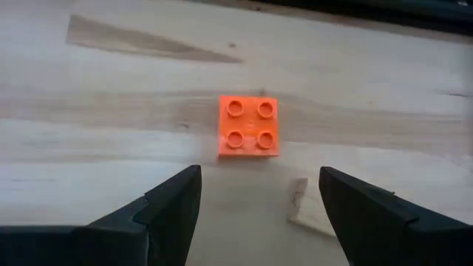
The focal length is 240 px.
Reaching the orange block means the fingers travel 0.006 meters left, 0.013 meters up and 0.024 meters forward.
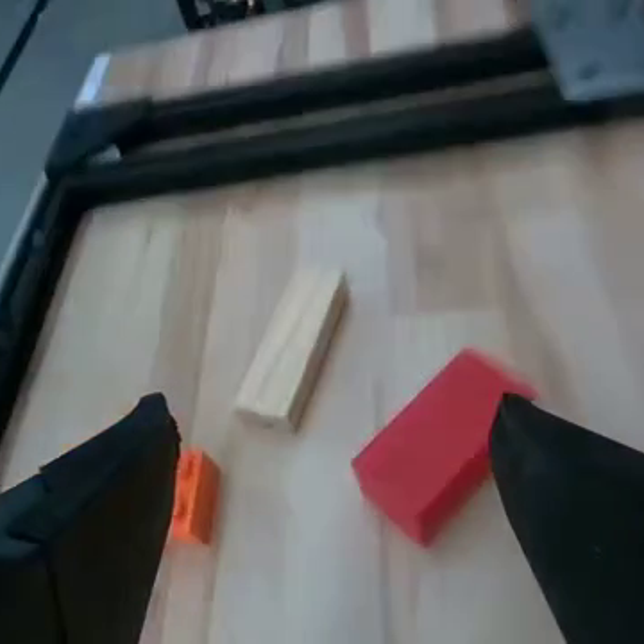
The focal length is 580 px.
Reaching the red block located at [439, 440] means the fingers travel 0.043 meters right, 0.045 meters down and 0.071 meters forward.
